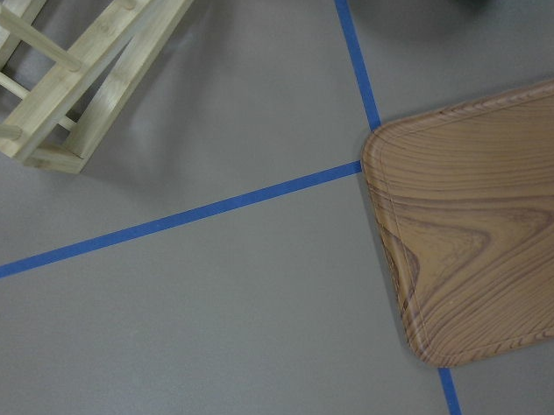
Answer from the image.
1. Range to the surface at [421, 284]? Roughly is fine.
34 centimetres
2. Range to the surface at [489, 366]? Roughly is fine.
36 centimetres
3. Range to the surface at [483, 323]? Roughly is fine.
35 centimetres
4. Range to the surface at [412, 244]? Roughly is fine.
34 centimetres
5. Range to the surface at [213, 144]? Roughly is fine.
35 centimetres
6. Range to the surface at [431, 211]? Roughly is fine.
34 centimetres
